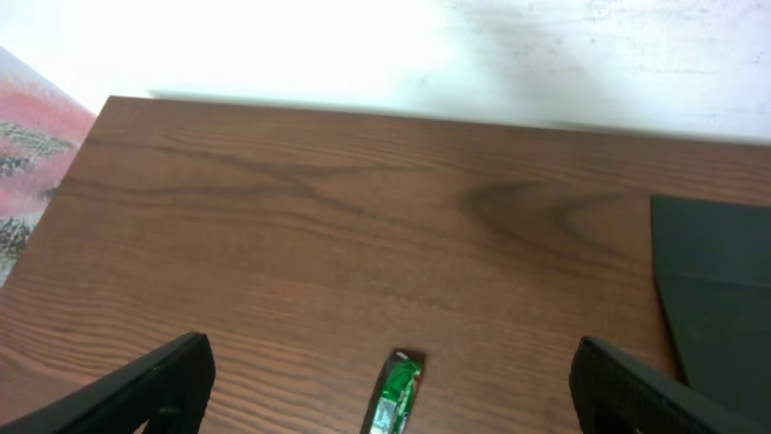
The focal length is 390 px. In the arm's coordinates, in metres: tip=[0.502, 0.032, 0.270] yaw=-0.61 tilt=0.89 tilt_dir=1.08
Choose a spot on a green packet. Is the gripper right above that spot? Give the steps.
Green packet: pixel (392, 402)
Where the gripper would land: (429, 383)
Offset right in the image ≈ -0.030 m
Offset up in the image ≈ -0.015 m
Image right, in the arm's axes = (cos(yaw), sin(yaw)) = (cos(-0.61), sin(-0.61)) = (0.820, -0.573)
Image up, in the arm's axes = (-sin(yaw), cos(yaw)) = (0.573, 0.820)
Move = offset right × image right + offset up × image up = -0.030 × (0.820, -0.573) + (-0.015) × (0.573, 0.820) = (-0.033, 0.005) m
New position = tip + move = (0.502, 0.032) + (-0.033, 0.005) = (0.469, 0.037) m
Distance to move = √((-0.033)² + 0.005²) = 0.033 m
Lined up (within 0.02 m)? 0.033 ≥ 0.02, so no
